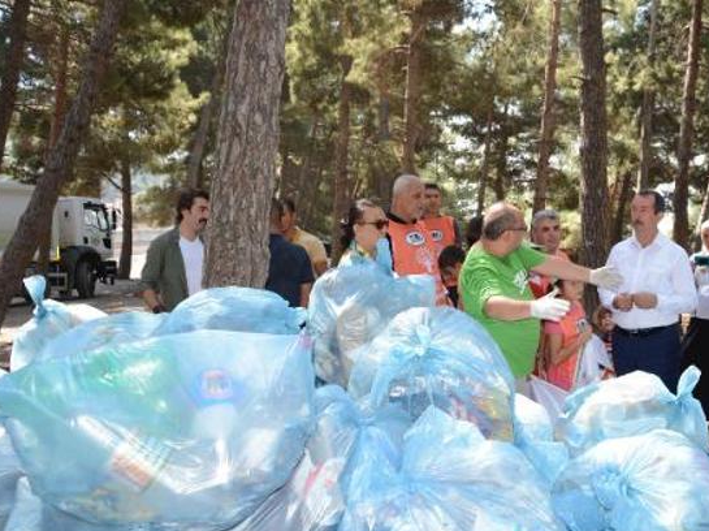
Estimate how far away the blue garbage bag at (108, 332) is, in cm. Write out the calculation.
Endpoints: (46, 343), (165, 316)
Physical size ≈ 34.0 cm
Apparent size = √((165 - 46)² + (343 - 316)²) = 122 px
Focal length ≈ 810 px
Distance from the camera = focal length × physical size / apparent size = 810 × 34.0 / 122 = 225.7 cm
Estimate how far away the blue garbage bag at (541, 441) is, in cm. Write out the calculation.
Endpoints: (515, 395), (565, 466)
Physical size ≈ 24.9 cm
Apparent size = √((565 - 515)² + (466 - 395)²) = 87 px
Distance from the camera = focal length × physical size / apparent size = 810 × 24.9 / 87 = 231.8 cm
